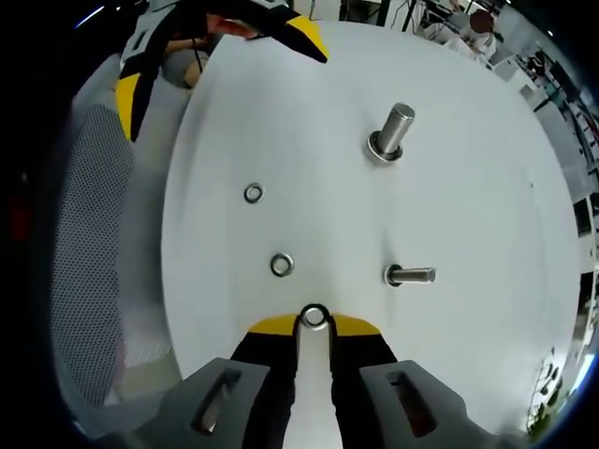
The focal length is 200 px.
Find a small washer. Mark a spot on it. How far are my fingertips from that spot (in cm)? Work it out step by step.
Where the fingertips would meet: at (312, 319), depth ≈ 12.5 cm
Small washer: at (282, 262), depth ≈ 15.9 cm
Ahead = object depth - fingertip depth = 15.9 - 12.5 = 3.4 cm
Right of the fingertips ≈ -2.4 cm
Down from the fingertips ≈ -3.5 cm
Total distance = √(ahead² + right² + down²) = √(3.4² + (-2.4)² + (-3.5)²) = 5.4 cm
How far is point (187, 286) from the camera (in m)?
0.155
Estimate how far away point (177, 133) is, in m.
0.197
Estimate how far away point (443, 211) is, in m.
0.168
